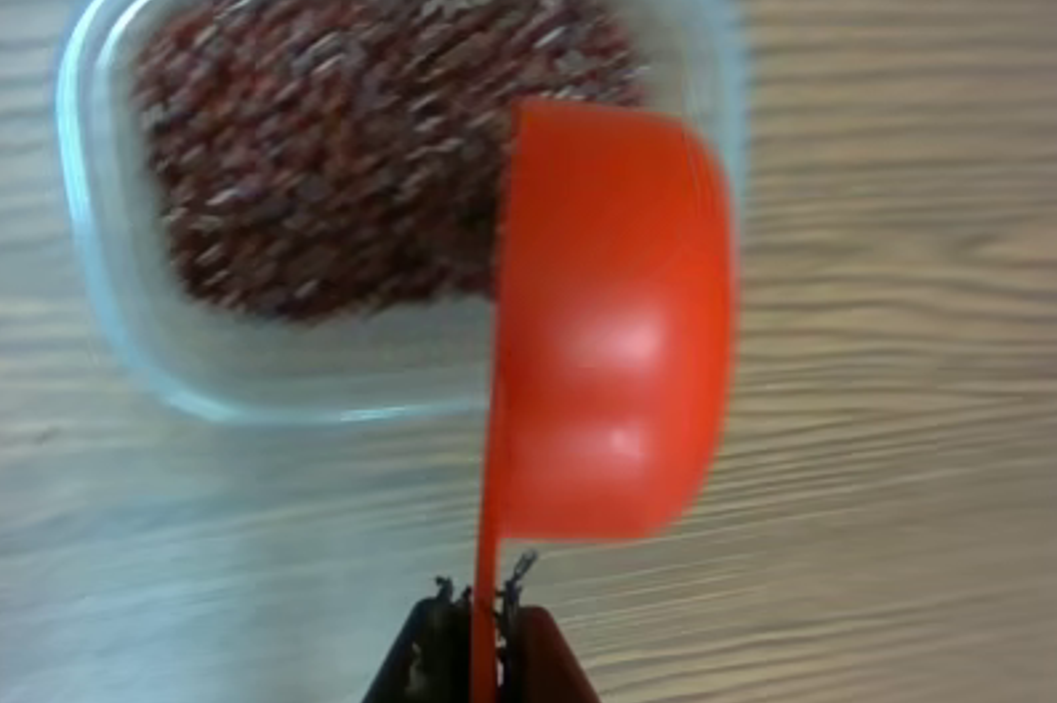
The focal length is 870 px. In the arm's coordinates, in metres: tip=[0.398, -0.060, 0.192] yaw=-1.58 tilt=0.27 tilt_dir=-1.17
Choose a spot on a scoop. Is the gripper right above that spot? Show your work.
Scoop: at (613, 323)
Where the gripper would land: (362, 275)
Offset right in the image ≈ 0.015 m
Offset up in the image ≈ 0.034 m (measured in the arm's xy plane; from this camera angle, the point appears below the landing spot)
Image right, in the arm's axes = (cos(yaw), sin(yaw)) = (cos(-1.58), sin(-1.58)) = (-0.009, -1.000)
Image up, in the arm's axes = (-sin(yaw), cos(yaw)) = (1.000, -0.009)
Move = offset right · image right + offset up · image up = 0.015 · (-0.009, -1.000) + 0.034 · (1.000, -0.009) = (0.034, -0.015) m
New position = tip + move = (0.398, -0.060) + (0.034, -0.015) = (0.432, -0.075) m
Length of the move = √(0.034² + (-0.015)²) = 0.037 m
Lined up (within 0.02 m)? 0.037 ≥ 0.02, so no
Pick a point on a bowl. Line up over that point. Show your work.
Bowl: at (390, 363)
Where the gripper would land: (362, 275)
Offset right in the image ≈ 0.007 m
Offset up in the image ≈ -0.027 m
Image right, in the arm's axes = (cos(yaw), sin(yaw)) = (cos(-1.58), sin(-1.58)) = (-0.009, -1.000)
Image up, in the arm's axes = (-sin(yaw), cos(yaw)) = (1.000, -0.009)
Move = offset right · image right + offset up · image up = 0.007 · (-0.009, -1.000) + (-0.027) · (1.000, -0.009) = (-0.027, -0.007) m
New position = tip + move = (0.398, -0.060) + (-0.027, -0.007) = (0.371, -0.067) m
Length of the move = √((-0.027)² + (-0.007)²) = 0.028 m
Lined up to begin with (within 0.02 m)? 0.028 ≥ 0.02, so no
